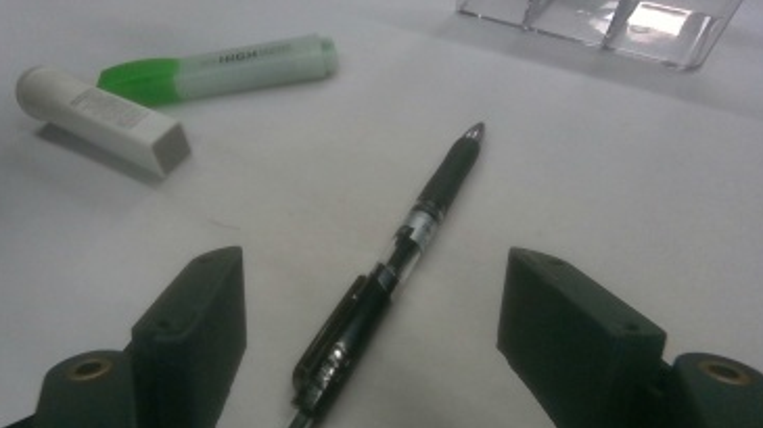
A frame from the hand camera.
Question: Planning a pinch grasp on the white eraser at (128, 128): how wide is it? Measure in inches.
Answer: 0.9 in

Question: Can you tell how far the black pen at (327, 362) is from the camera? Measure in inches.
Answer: 5.3 in

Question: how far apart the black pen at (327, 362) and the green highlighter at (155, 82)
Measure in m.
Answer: 0.171 m

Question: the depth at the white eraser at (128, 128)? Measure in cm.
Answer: 18.9 cm

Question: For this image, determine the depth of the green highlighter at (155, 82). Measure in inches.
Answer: 8.9 in

